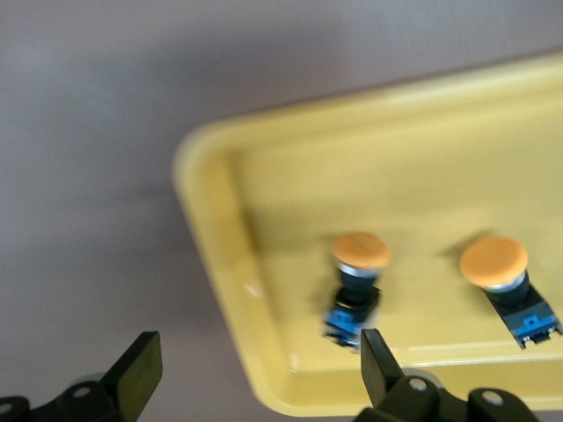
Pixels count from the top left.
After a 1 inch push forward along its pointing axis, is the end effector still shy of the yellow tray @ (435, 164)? Yes
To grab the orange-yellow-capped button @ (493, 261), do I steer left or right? Right, I think.
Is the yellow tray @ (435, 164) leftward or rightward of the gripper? right
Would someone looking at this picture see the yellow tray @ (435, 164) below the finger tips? No.
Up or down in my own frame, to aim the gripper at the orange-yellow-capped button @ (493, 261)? It's up.
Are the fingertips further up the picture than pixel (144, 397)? Yes.
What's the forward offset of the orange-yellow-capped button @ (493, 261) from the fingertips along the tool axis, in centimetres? Approximately 6.1 centimetres.
